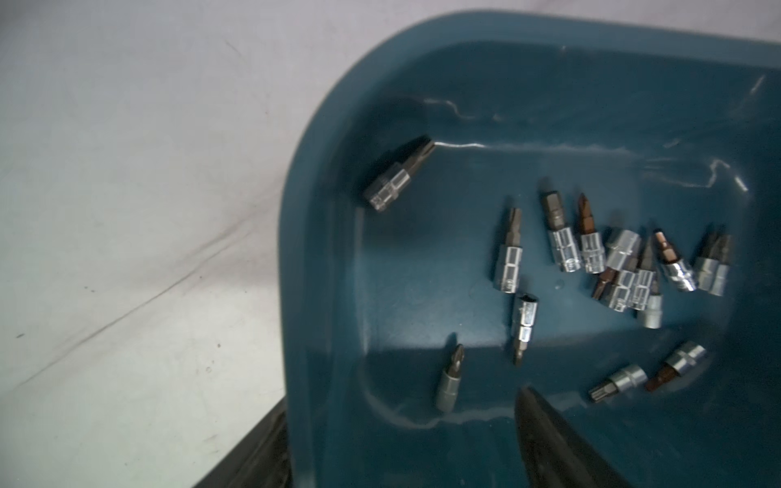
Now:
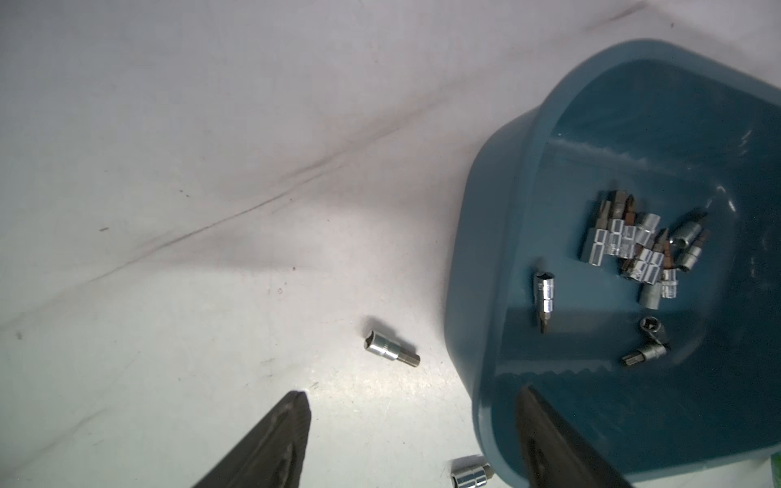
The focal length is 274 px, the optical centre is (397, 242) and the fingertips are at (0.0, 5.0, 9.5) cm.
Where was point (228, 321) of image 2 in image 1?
[161, 404]
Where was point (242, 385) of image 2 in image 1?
[189, 463]
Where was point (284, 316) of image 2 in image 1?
[219, 393]
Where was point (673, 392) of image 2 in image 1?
[669, 427]
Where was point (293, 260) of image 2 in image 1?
[217, 338]
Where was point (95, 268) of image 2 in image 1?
[20, 372]
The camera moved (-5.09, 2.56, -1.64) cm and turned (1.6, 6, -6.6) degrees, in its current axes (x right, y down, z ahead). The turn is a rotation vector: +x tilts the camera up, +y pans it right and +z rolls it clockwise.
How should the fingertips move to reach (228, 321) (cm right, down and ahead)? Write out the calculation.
In image 1: (161, 404)
Lens distortion: small
Corrected for the turn = (161, 404) rotated by (-1.6, -6, 6.6) degrees = (80, 399)
Parallax in x = 80 - 228 = -148 px
Pixels from centre = 80 - 397 = -317 px
Depth = (focal length * move right - pixels from centre * move ahead) / parallax = (274 * (-5.09) - (-317) * (-1.64)) / (-148) = (-1394.66 - 519.88) / (-148) = -1914.54 / (-148) = 12.9 cm
Right of the camera ≈ -8.0 cm
Down from the camera ≈ 3.5 cm
From the fingertips = (right, down, depth) - fingertips = (-8.0, 3.5, 12.9) - (0.0, 5.0, 9.5) = (-8.0, -1.5, 3.4) cm
Between the fingers? no
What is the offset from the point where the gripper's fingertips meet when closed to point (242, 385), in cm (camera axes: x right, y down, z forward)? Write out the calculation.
In image 1: (189, 463)
Lens distortion: small
Corrected for the turn = (189, 463) rotated by (-1.6, -6, 6.6) degrees = (105, 468)
Parallax in x = 105 - 242 = -137 px
Pixels from centre = 105 - 397 = -292 px
Depth = (focal length * move right - pixels from centre * move ahead) / parallax = (274 * (-5.09) - (-292) * (-1.64)) / (-137) = (-1394.66 - 478.88) / (-137) = -1873.54 / (-137) = 13.7 cm
Right of the camera ≈ -7.8 cm
Down from the camera ≈ 6.6 cm
From the fingertips = (right, down, depth) - fingertips = (-7.8, 6.6, 13.7) - (0.0, 5.0, 9.5) = (-7.8, 1.6, 4.2) cm
Between the fingers? no
